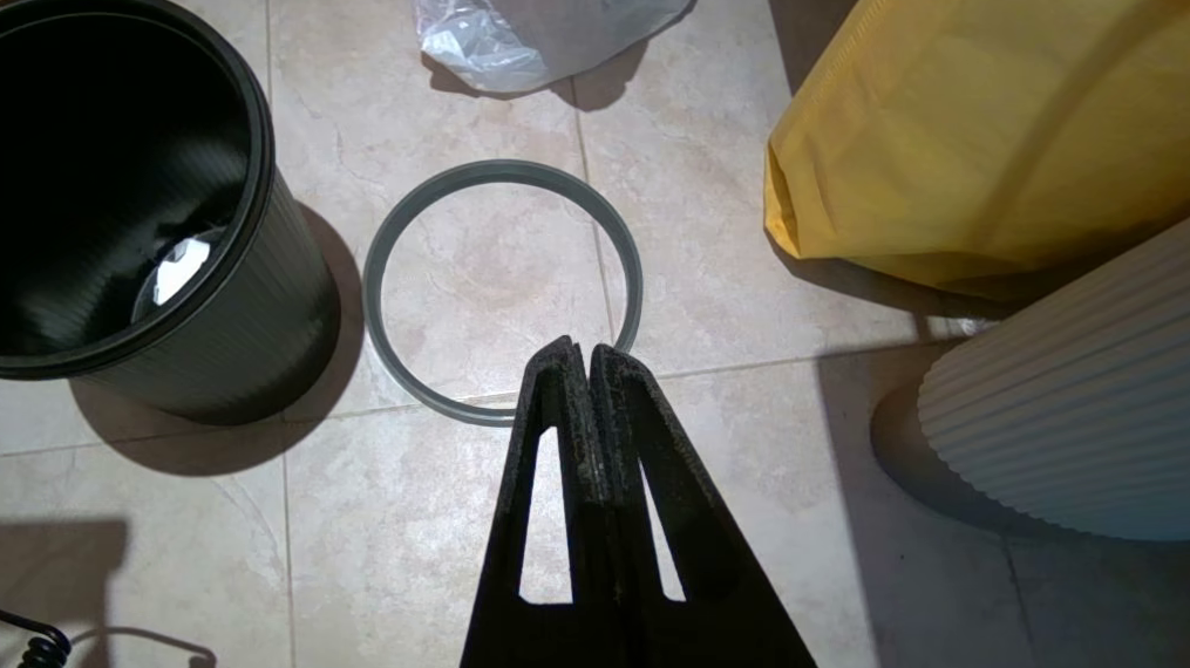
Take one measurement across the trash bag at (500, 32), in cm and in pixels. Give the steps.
Physical span ≈ 23.2 cm
Opposite edges: (417, 32), (654, 32)
Span in the image = 654 − 417 = 237 px
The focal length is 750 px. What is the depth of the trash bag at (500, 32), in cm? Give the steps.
Distance = focal length × physical span / span in the image = 750 × 23.2 / 237 = 73.4 cm
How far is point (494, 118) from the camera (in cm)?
73.6
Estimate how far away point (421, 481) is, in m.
0.659
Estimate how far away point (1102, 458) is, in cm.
40.1
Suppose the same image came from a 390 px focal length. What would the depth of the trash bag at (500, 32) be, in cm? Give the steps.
Distance = focal length × physical span / span in the image = 390 × 23.2 / 237 = 38.2 cm
